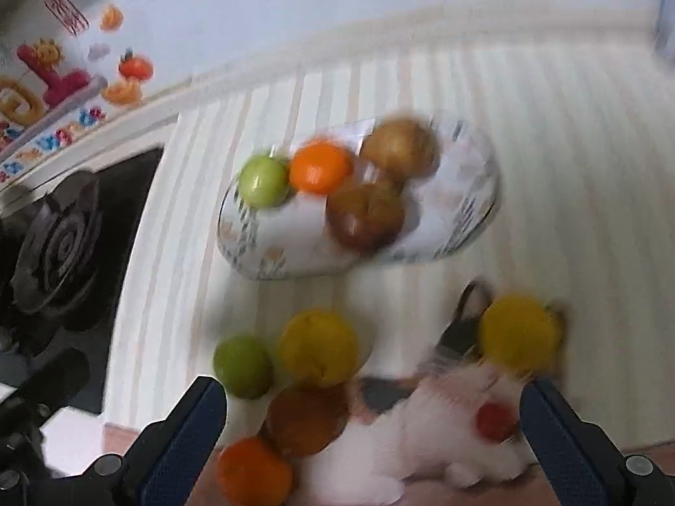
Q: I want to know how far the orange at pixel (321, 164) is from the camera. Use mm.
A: The depth is 348 millimeters.
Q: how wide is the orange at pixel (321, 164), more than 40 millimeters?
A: yes
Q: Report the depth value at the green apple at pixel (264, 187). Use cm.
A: It's 36 centimeters away.
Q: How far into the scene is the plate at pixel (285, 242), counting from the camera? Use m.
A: 0.38 meters or so.
